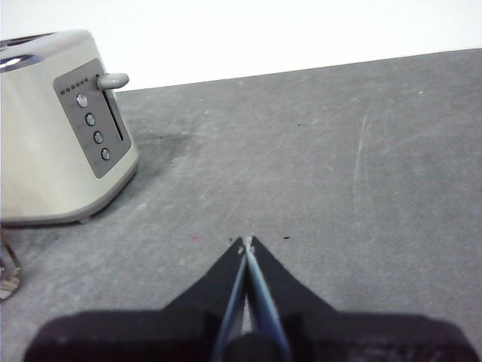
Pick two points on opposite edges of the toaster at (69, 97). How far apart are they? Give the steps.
True size ≈ 19.6 cm
Opposite edges: (69, 31), (69, 221)
Apparent size = 221 - 31 = 190 px
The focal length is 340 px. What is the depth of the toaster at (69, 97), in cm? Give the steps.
Depth = focal length · true size / apparent size = 340 · 19.6 / 190 = 35.1 cm
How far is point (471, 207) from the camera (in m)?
0.301
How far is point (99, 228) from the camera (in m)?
0.367
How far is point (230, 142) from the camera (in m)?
0.492
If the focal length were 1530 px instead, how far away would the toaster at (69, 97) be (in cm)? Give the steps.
Depth = focal length · true size / apparent size = 1530 · 19.6 / 190 = 157.8 cm
